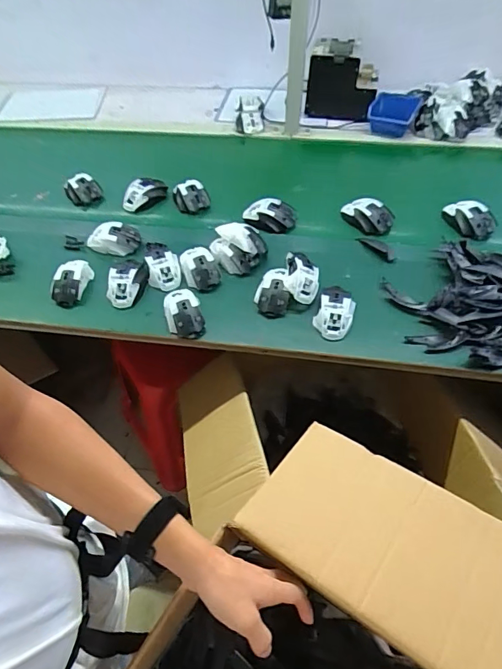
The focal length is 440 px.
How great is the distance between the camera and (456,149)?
1.242m

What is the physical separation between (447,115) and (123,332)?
3.354 ft

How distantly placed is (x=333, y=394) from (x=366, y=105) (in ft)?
2.706

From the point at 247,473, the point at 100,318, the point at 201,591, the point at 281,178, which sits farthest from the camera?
the point at 281,178

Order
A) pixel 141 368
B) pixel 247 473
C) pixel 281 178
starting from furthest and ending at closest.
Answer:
pixel 281 178 > pixel 141 368 > pixel 247 473

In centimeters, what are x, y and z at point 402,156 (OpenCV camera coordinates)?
(40.2, -46.6, 125.1)

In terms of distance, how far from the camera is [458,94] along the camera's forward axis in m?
1.277

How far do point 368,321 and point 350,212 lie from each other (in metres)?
0.307

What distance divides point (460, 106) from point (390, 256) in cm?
60.3

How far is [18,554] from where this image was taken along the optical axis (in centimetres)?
31.5

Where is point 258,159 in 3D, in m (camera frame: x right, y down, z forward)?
(0.017, -0.472, 1.265)

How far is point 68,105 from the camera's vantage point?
1.308 m

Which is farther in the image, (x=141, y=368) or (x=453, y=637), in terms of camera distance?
(x=141, y=368)

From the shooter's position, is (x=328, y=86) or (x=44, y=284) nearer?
(x=44, y=284)

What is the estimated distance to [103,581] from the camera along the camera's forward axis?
1.489 feet

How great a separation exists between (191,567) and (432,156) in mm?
1228

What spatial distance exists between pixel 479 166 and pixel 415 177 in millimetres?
171

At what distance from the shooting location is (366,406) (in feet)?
3.474

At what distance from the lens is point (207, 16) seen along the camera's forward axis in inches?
49.38

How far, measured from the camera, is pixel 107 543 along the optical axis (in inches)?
19.28

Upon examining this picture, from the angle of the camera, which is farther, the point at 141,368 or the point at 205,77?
the point at 205,77

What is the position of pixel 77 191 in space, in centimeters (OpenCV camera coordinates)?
(-40.9, -33.1, 105.5)

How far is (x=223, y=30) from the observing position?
1.263m
